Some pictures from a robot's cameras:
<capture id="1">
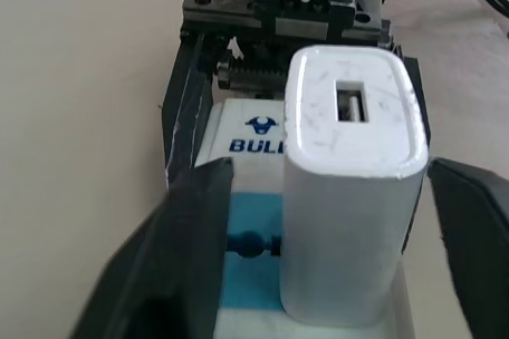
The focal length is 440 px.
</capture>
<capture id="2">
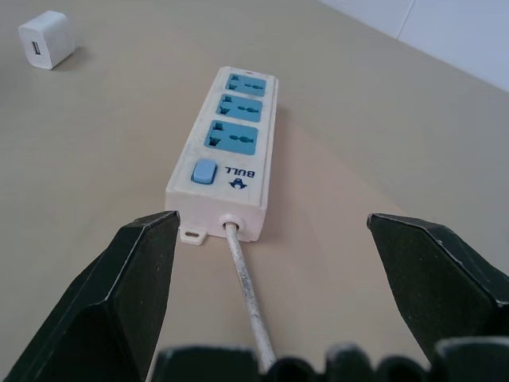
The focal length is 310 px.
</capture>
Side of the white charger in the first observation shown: right.
